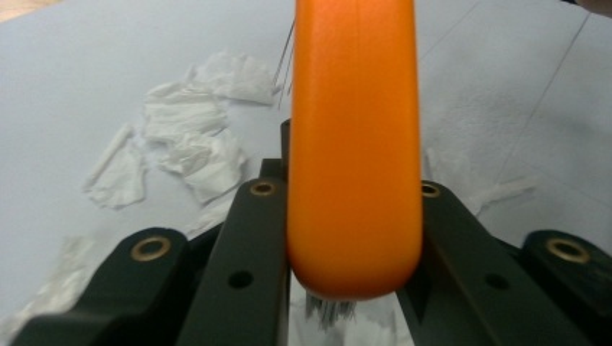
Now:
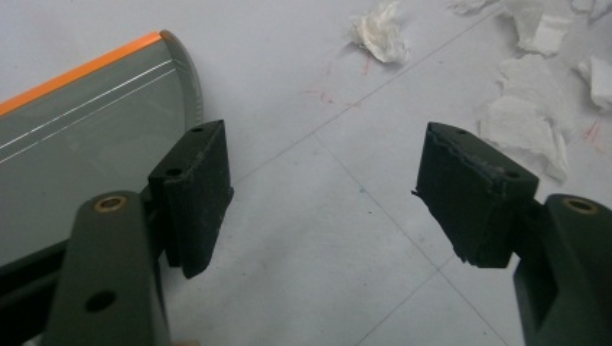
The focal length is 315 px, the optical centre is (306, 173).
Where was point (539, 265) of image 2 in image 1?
on the gripper
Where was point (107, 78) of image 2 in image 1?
out of view
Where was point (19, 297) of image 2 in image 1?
on the gripper
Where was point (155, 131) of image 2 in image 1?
out of view
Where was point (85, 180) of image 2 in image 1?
out of view
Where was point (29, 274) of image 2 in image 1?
on the gripper
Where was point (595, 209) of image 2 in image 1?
on the gripper
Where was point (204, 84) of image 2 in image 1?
out of view
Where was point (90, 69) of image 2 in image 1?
out of view
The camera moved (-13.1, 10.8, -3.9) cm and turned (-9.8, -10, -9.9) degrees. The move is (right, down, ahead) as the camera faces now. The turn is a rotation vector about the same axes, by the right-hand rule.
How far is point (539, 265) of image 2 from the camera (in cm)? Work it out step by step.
Same point in image 1: it moves with the camera, so can't triangulate
Depth by eye ≈ 6.7 cm
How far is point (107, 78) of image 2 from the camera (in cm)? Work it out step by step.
Same point in image 1: out of view, so can't triangulate
Depth by eye ≈ 19.2 cm
